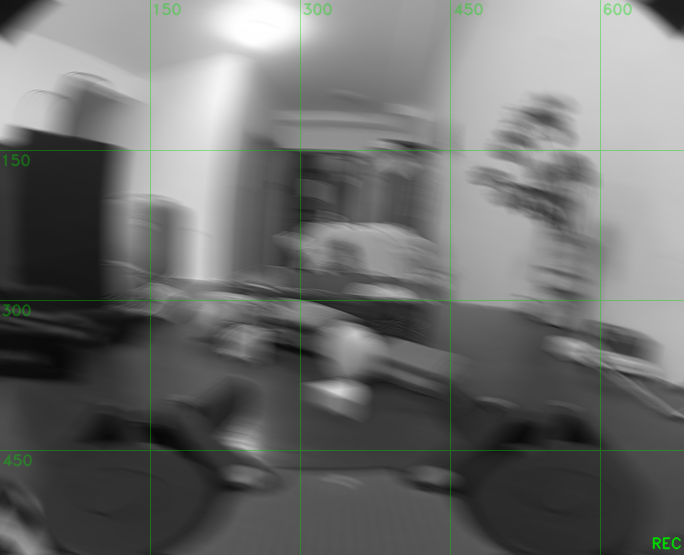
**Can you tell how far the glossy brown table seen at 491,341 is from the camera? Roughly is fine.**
0.5 metres

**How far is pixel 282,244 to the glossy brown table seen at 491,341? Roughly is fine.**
4.7 metres

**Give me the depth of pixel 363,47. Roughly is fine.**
2.2 metres

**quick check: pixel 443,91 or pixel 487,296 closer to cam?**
Pixel 487,296

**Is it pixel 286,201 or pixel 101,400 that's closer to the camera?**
Pixel 101,400

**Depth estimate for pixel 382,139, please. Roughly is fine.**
4.4 metres

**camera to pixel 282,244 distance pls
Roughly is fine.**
5.0 metres

